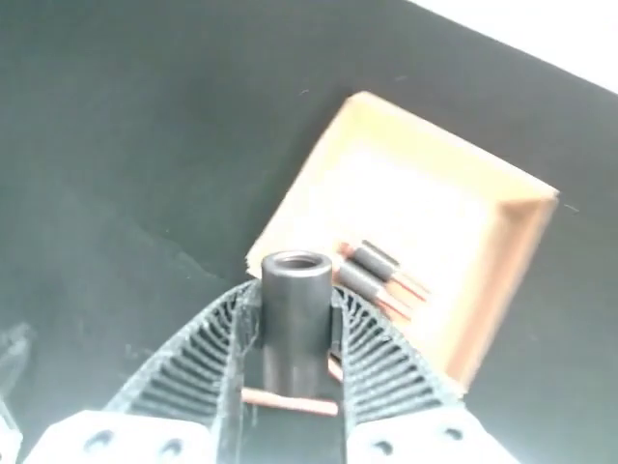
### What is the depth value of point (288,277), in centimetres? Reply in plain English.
Point (288,277) lies at roughly 11.4 centimetres from the camera.

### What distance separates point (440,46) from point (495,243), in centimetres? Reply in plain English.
Between point (440,46) and point (495,243), the distance is 17.3 centimetres.

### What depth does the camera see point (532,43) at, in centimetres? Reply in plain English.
The distance between the lens and point (532,43) is 37.0 centimetres.

